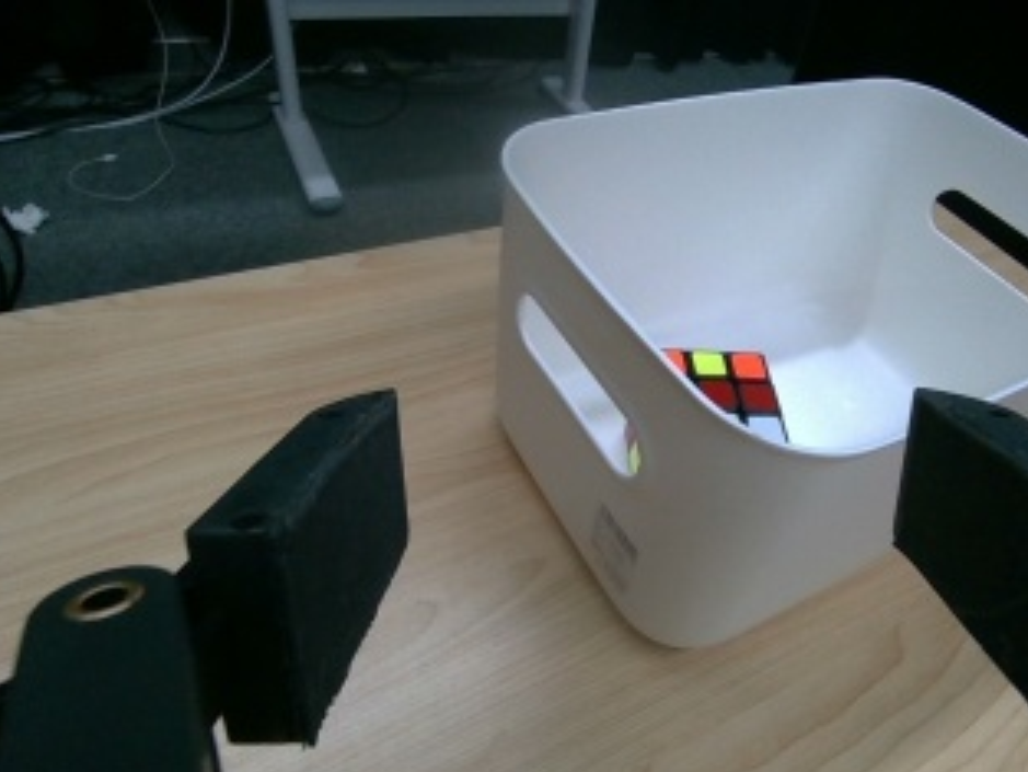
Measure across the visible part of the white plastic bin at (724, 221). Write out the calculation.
Real size ≈ 28.2 cm
Opposite edges: (526, 459), (1013, 134)
Apparent size = √((1013 − 526)² + (459 − 134)²) = 585 px
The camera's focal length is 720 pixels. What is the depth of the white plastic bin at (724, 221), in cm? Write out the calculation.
Distance from the camera = focal length × real size ÷ apparent size = 720 × 28.2 ÷ 585 = 34.7 cm
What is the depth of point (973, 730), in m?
0.294
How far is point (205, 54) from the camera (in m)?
1.719
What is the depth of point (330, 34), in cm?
187.3
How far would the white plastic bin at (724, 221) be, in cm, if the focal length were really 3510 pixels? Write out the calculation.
Distance from the camera = focal length × real size ÷ apparent size = 3510 × 28.2 ÷ 585 = 169.2 cm
